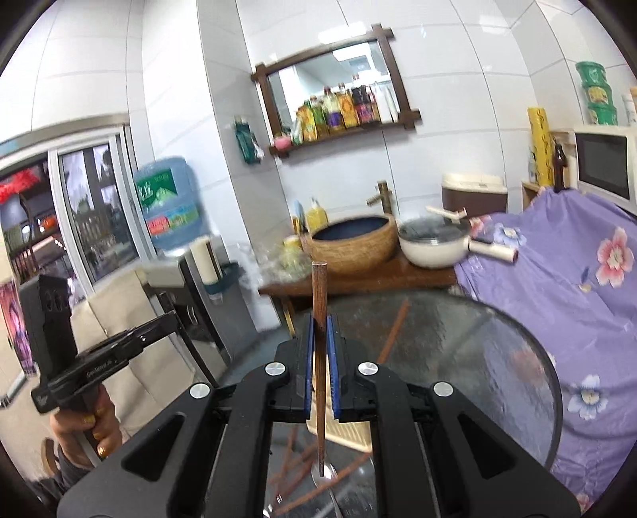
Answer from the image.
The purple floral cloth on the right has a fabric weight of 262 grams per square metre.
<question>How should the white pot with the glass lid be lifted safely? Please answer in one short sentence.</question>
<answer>Grip it firmly by its long handle and keep it level so that the lid does not slide off.</answer>
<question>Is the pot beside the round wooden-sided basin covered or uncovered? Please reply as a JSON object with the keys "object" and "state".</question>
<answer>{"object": "pot", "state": "covered"}</answer>
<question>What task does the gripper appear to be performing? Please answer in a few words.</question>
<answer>Picking up or placing a chopstick</answer>
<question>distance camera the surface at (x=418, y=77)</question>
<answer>Along the camera's viewing axis, the surface at (x=418, y=77) is 84.1 centimeters out.</answer>
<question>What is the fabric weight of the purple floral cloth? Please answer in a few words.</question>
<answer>262 grams per square metre</answer>
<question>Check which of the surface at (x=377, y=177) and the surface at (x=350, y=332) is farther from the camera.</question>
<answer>Of the surface at (x=377, y=177) and the surface at (x=350, y=332), the one farther from the camera is the surface at (x=377, y=177).</answer>
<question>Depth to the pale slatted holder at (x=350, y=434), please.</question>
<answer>The depth at the pale slatted holder at (x=350, y=434) is 29.9 centimeters.</answer>
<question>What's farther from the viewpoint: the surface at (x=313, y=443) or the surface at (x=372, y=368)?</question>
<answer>When the surface at (x=313, y=443) and the surface at (x=372, y=368) are compared by camera distance, the farther is the surface at (x=313, y=443).</answer>
